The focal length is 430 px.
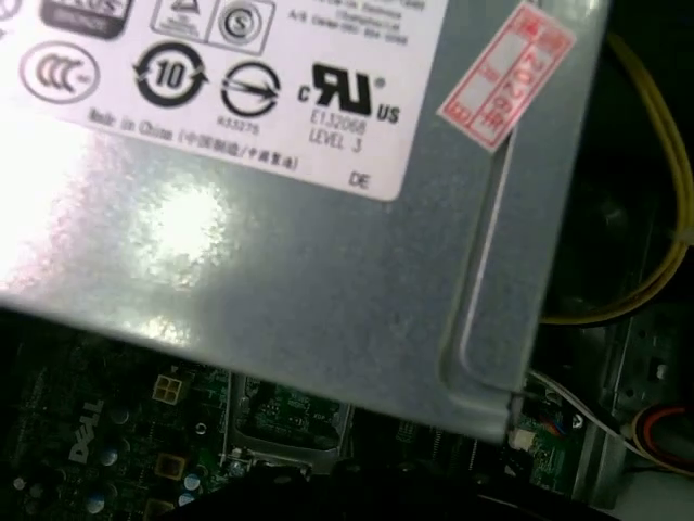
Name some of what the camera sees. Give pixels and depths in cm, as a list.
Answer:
- grey power-supply box (272, 282): 4.1 cm

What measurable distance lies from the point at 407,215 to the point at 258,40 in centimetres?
2.3

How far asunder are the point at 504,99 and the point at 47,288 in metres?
0.05

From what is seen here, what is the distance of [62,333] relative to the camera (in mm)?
178

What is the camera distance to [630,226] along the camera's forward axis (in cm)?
19.2

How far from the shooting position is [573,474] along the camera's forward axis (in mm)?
176

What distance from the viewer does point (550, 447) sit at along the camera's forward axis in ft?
0.58

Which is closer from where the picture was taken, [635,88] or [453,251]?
[453,251]

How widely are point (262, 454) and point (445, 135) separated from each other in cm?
16.6

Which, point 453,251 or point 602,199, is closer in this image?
point 453,251

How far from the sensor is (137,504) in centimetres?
17.4

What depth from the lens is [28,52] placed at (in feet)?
0.14

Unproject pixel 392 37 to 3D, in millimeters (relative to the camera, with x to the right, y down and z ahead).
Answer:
(4, -23, 43)

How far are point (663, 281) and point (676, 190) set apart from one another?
2.5cm

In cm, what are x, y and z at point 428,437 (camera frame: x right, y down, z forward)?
(3.3, 7.0, 17.5)

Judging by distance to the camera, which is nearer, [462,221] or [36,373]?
[462,221]

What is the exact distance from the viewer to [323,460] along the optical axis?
0.17 metres

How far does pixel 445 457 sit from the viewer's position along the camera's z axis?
0.569ft
